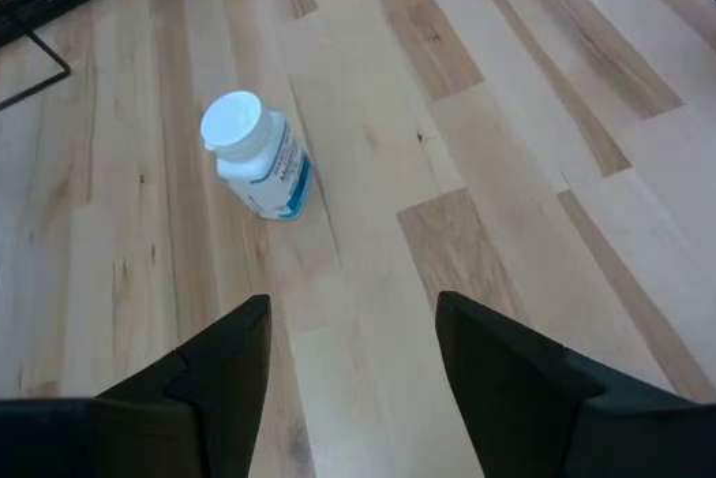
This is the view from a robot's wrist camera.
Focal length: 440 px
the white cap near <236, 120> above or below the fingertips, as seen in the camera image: Above.
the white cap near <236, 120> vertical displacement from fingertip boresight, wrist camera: Up 3.2cm.
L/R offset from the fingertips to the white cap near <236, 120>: Left 5.4cm.
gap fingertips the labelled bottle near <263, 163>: 16.7cm.
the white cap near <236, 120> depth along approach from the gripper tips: 16.0cm.
